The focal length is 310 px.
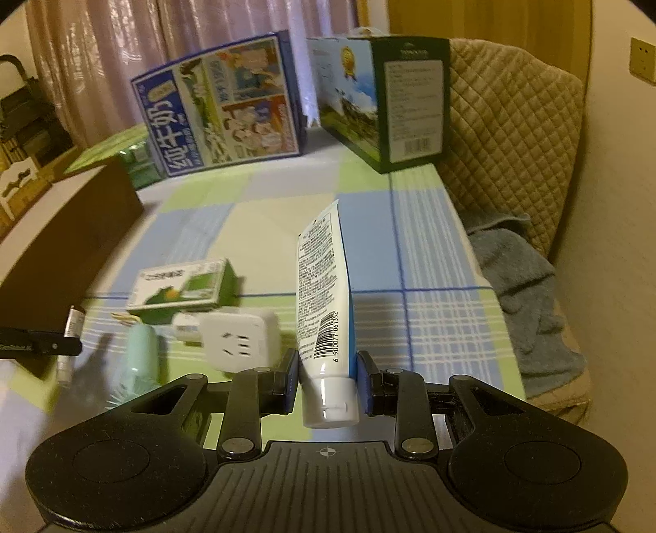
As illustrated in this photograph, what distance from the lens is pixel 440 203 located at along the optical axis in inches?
14.43

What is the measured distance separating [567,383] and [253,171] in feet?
2.38

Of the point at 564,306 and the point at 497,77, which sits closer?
the point at 497,77

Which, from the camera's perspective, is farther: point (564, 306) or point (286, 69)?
point (564, 306)

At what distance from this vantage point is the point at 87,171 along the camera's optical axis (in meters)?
0.40

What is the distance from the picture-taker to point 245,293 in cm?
30.5

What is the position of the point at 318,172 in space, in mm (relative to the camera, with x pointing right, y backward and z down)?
(-16, -451, -170)

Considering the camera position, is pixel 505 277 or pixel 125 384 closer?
pixel 125 384

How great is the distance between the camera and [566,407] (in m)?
0.46

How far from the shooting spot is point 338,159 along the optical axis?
47.6 cm

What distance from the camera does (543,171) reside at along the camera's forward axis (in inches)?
21.12

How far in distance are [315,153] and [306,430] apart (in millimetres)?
445

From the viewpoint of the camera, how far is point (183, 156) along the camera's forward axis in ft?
1.63

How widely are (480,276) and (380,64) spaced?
0.28 meters

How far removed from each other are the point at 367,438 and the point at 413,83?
0.41 meters

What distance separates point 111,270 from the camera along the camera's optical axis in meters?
0.36

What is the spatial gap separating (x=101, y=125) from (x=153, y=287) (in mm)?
1743

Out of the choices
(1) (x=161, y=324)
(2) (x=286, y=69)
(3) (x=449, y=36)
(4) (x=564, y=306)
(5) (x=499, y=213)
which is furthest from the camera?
(4) (x=564, y=306)

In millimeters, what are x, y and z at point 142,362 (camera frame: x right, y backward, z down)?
(-162, -226, 69)

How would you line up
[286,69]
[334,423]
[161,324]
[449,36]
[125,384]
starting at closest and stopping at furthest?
[334,423]
[125,384]
[161,324]
[286,69]
[449,36]

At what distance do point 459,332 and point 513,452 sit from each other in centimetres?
20.9

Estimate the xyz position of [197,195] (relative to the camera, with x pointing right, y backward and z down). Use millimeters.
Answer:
(-217, -461, -145)

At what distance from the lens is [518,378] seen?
0.21m
